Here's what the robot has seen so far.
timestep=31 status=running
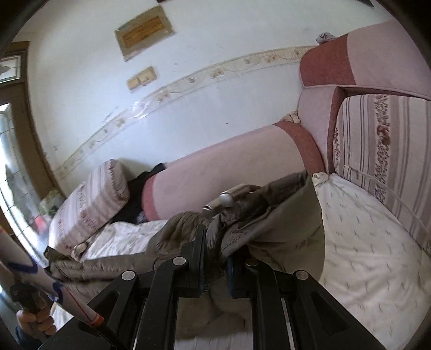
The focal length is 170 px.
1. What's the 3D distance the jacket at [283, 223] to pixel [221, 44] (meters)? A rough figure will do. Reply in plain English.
Looks like 0.92 metres.
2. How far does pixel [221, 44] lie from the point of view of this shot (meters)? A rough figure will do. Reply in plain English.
Roughly 0.62 metres from the viewpoint.
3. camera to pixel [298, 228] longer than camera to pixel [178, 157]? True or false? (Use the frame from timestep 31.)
false
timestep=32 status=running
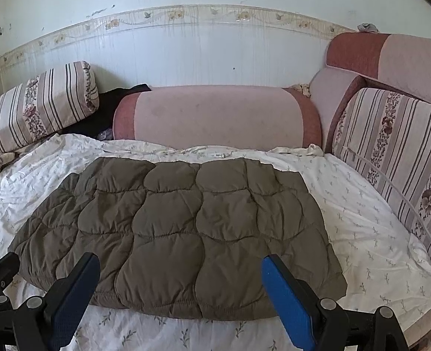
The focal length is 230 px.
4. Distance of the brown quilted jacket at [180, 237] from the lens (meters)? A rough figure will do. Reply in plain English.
The camera is 0.30 metres from the brown quilted jacket at [180, 237].
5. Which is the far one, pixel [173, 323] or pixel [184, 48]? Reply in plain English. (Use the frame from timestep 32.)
Pixel [184, 48] is further away.
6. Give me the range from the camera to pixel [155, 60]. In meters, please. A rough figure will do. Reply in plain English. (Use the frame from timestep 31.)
Around 0.66 metres.
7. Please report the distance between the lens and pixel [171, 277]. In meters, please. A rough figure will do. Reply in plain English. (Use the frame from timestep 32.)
It's about 0.25 metres away.
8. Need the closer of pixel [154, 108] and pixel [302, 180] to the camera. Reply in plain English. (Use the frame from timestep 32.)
Pixel [302, 180] is closer.
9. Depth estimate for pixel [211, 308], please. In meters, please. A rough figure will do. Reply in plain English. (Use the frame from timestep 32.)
Around 0.24 metres.
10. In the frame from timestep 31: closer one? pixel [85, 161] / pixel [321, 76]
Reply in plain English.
Should be pixel [321, 76].
